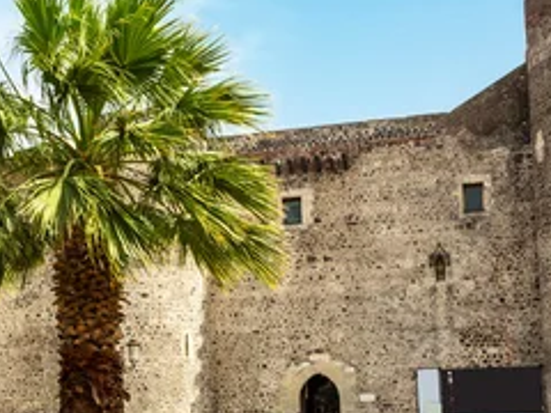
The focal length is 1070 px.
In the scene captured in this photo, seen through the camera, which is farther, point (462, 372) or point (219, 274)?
point (462, 372)

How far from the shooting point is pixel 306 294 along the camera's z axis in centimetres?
3887

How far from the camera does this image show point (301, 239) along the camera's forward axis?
39.3 meters

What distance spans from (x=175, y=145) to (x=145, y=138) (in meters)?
0.50

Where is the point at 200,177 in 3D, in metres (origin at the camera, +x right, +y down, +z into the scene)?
(-0.90, -0.34, 12.87)

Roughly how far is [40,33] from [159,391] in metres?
25.2

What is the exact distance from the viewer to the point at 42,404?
37.6 m

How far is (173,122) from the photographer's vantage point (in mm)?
12449

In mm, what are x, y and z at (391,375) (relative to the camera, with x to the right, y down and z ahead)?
(3968, 5822, 37311)

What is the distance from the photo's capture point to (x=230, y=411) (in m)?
38.7

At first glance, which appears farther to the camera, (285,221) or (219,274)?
(285,221)

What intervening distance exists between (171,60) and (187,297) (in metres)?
25.9

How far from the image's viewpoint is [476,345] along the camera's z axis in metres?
36.4

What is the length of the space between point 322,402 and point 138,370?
7.22 m

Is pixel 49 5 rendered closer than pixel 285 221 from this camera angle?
Yes

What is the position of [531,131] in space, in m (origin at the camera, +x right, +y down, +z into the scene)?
(8.30, -2.39, 36.67)

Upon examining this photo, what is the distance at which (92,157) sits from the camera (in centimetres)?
1259

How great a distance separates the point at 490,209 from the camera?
122 ft

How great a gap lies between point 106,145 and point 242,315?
27.2m

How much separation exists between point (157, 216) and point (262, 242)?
4.29ft

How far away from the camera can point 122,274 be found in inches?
491
